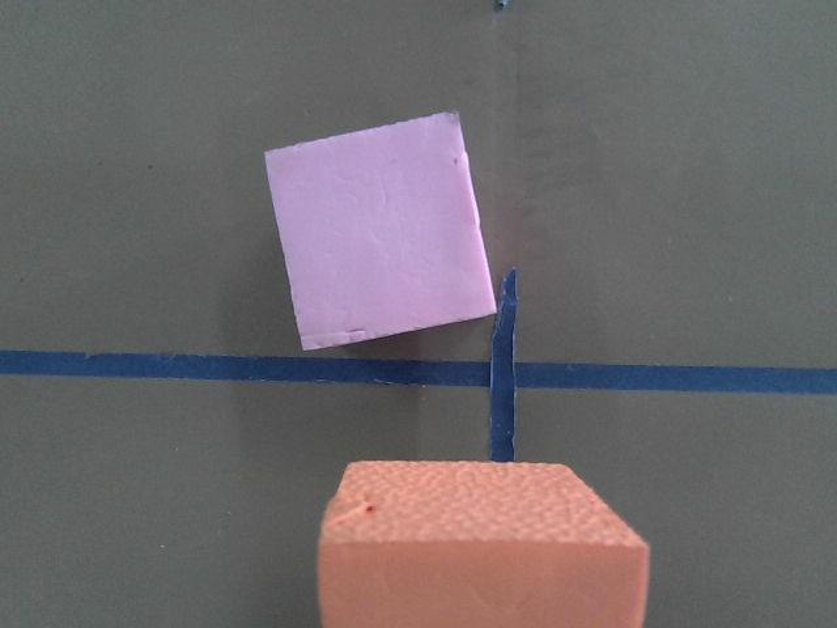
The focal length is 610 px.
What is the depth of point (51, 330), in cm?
22.2
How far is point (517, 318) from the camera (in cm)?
21.2
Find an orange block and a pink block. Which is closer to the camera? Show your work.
Orange block: pixel (432, 543), depth ≈ 8.9 cm
Pink block: pixel (375, 203), depth ≈ 16.3 cm
Comparison: 8.9 < 16.3
Answer: orange block
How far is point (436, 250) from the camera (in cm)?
16.2
